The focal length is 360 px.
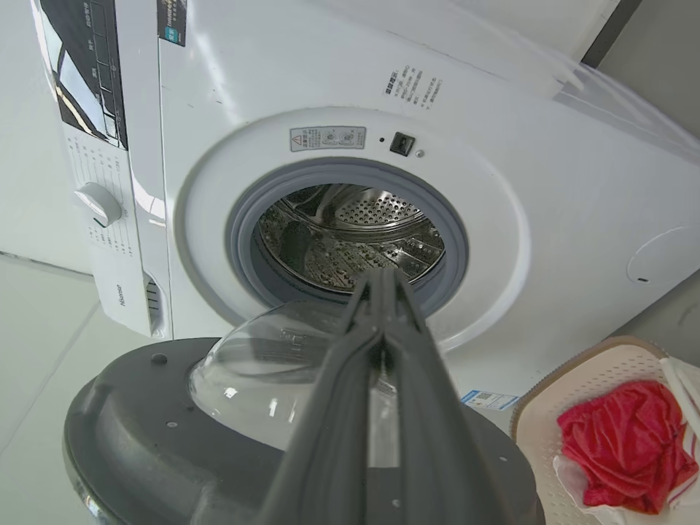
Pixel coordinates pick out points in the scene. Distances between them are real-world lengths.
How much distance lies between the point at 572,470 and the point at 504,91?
0.54 m

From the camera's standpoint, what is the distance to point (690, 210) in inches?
15.50

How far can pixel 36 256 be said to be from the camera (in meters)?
1.46

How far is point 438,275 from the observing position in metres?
0.54

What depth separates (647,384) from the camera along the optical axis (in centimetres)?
46.3

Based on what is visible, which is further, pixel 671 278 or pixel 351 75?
pixel 671 278

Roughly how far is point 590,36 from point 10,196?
1.78 meters

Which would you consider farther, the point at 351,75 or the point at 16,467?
the point at 16,467

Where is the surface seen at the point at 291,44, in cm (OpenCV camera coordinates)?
(-5.1, -18.8, 31.3)

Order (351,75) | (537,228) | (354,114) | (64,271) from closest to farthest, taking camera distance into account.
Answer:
(351,75) → (354,114) → (537,228) → (64,271)

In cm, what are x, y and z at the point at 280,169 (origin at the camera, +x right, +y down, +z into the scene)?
(-8.1, -10.8, 42.6)

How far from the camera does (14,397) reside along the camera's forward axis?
1.12 meters

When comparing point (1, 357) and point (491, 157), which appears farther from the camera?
point (1, 357)

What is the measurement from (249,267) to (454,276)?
1.006 ft

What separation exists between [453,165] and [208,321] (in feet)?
1.56

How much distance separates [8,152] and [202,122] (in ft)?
3.88

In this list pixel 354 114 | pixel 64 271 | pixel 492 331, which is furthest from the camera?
pixel 64 271

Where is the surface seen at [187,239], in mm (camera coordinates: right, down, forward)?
(-224, -32, 513)

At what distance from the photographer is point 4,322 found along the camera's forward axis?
1250 millimetres

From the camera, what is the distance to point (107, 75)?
1.164 feet

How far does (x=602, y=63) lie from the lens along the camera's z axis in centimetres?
78.5

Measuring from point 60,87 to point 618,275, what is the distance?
0.70m

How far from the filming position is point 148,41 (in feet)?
1.07
